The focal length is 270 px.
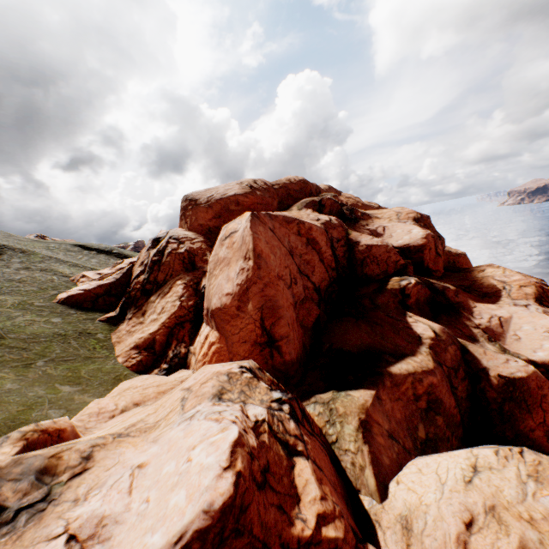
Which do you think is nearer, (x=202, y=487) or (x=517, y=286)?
(x=202, y=487)

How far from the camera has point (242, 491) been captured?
6.15 meters

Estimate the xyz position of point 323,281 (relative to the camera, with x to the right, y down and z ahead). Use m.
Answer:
(4.90, 0.72, 27.28)

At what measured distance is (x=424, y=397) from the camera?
634 inches

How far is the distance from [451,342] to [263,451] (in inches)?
733

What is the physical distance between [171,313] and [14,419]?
1253cm

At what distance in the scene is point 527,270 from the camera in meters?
73.1

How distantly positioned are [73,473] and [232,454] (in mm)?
5949

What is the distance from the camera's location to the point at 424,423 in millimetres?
15773

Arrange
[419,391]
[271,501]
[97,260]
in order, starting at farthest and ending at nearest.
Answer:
[97,260] → [419,391] → [271,501]

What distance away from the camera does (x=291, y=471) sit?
8.33 m

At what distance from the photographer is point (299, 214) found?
1238 inches

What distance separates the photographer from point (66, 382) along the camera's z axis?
2050 centimetres

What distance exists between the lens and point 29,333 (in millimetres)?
25281

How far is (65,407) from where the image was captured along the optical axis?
1761 centimetres

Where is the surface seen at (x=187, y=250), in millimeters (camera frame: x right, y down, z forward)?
(-9511, -2670, 29984)

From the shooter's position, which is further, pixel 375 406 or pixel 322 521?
pixel 375 406

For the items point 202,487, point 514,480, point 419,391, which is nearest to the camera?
point 202,487

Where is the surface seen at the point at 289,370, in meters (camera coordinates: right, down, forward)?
(0.93, 5.90, 16.94)

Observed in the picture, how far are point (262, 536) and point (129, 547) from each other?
2982 millimetres

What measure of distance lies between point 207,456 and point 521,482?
30.4 ft

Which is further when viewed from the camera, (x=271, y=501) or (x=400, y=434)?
(x=400, y=434)

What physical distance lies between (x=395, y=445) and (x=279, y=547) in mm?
8562
